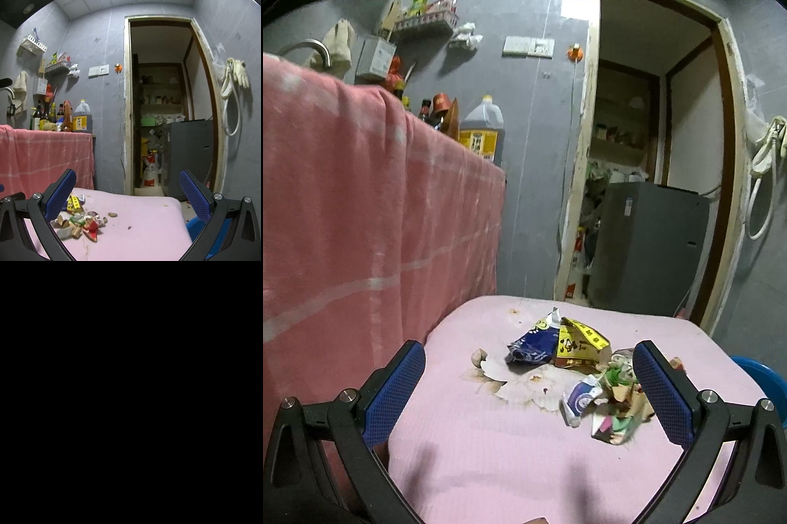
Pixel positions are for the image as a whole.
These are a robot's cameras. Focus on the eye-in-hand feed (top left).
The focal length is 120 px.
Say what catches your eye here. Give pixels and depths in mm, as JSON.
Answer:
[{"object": "open doorway", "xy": [163, 110], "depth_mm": 2077}, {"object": "grey cabinet", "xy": [190, 152], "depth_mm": 1098}]

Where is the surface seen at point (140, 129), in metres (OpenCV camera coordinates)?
(0.147, -0.016, 1.752)

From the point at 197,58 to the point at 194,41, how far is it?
0.855ft

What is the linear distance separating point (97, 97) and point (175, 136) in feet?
2.54

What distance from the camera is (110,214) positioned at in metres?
0.28

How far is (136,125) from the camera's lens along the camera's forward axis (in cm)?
166.4

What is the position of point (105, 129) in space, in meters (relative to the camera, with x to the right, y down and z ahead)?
(-0.173, -0.008, 0.848)

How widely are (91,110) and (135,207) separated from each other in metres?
0.73

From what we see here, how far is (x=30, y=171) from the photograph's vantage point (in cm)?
29.5

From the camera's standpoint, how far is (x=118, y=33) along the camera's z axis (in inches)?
34.93

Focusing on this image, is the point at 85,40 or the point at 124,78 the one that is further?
the point at 85,40

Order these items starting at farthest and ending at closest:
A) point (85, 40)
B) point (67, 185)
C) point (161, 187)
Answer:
point (161, 187) → point (85, 40) → point (67, 185)

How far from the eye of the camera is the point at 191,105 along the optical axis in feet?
5.99

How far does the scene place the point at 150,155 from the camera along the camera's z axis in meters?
1.71

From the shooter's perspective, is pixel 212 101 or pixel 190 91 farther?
pixel 190 91

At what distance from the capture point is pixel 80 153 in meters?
0.63

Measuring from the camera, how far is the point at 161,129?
171.7 centimetres

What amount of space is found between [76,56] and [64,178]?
1.20 metres
